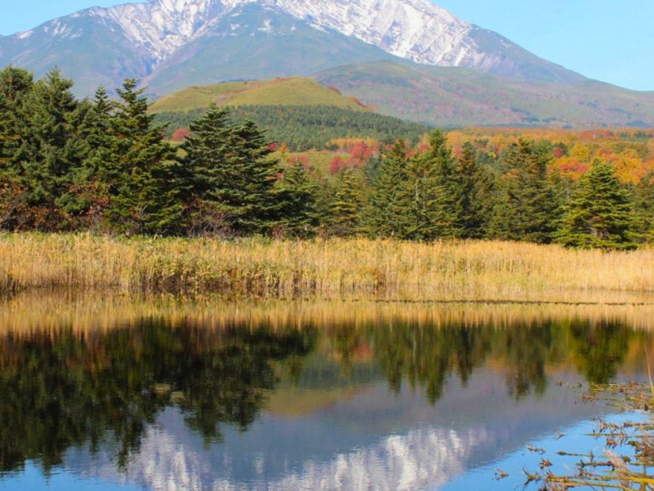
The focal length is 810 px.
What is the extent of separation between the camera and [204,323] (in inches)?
636

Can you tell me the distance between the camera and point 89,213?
124ft

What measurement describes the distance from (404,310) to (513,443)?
1078cm

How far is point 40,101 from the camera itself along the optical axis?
128 ft

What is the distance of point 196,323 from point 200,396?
610 centimetres

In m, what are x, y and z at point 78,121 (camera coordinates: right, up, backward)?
(-12.47, 6.21, -39.49)

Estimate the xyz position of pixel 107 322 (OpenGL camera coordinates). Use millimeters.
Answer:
(-4281, -1500, -15638)

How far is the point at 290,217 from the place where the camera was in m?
47.2

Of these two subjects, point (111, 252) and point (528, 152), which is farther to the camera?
point (528, 152)

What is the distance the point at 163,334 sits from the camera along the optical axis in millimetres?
14525

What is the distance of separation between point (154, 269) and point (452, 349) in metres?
9.88

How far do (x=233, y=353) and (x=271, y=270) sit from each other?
9145 mm

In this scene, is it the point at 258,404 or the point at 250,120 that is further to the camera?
the point at 250,120

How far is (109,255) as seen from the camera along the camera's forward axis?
21138mm

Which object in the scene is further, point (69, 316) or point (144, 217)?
point (144, 217)

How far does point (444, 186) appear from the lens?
6047 centimetres

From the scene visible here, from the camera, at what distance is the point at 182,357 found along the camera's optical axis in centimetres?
1256

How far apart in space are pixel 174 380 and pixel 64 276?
36.4 feet

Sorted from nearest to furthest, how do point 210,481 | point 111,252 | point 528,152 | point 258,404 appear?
point 210,481 < point 258,404 < point 111,252 < point 528,152

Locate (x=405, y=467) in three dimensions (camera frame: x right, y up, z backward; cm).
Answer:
(71, -204, -775)

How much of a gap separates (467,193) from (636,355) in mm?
51377

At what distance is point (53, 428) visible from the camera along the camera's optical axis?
328 inches

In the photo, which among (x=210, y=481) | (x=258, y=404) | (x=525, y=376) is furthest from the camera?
(x=525, y=376)
